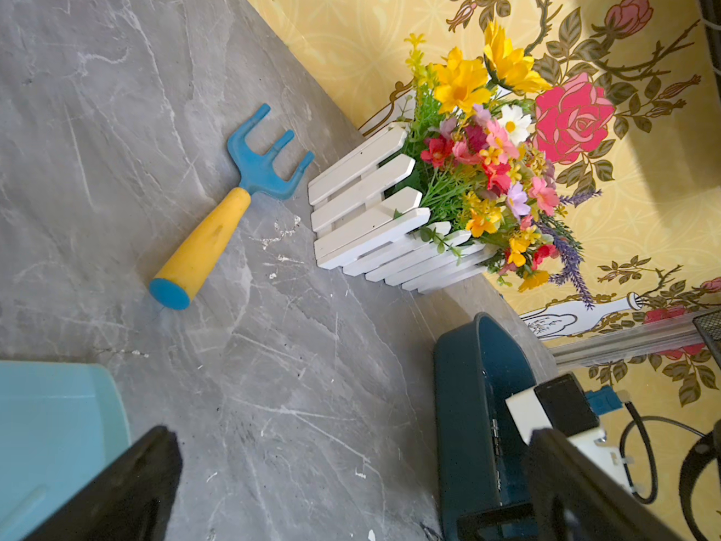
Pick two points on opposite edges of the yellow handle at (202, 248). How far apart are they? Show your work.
Real size ≈ 10.1 cm
Endpoints: (162, 303), (246, 191)
Apparent size = √((246 - 162)² + (303 - 191)²) = 140 px
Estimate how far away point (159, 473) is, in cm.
9.2
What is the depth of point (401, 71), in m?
0.495
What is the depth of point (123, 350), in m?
0.200
